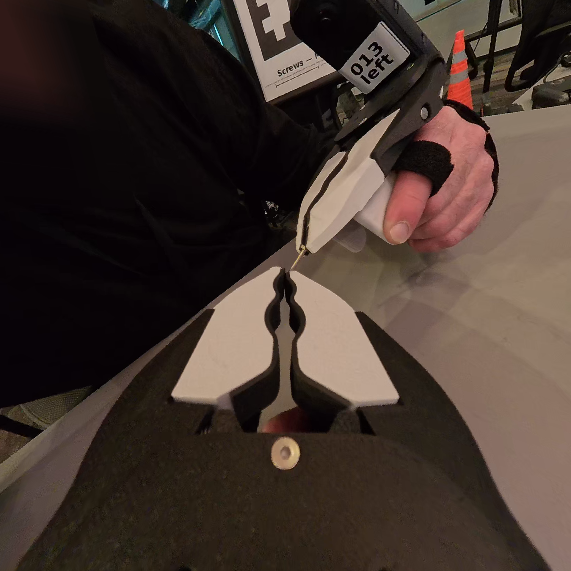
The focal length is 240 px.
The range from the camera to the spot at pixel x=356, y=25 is 15 cm.
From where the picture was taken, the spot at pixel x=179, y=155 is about 28 cm away.
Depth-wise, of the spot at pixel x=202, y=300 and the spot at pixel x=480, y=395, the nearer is the spot at pixel x=480, y=395.
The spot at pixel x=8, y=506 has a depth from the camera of 21 cm.
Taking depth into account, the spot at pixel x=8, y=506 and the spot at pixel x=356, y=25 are 46 cm apart.
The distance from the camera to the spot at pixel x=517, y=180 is 27 cm.
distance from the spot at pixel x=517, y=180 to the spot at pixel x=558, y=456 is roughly 28 cm
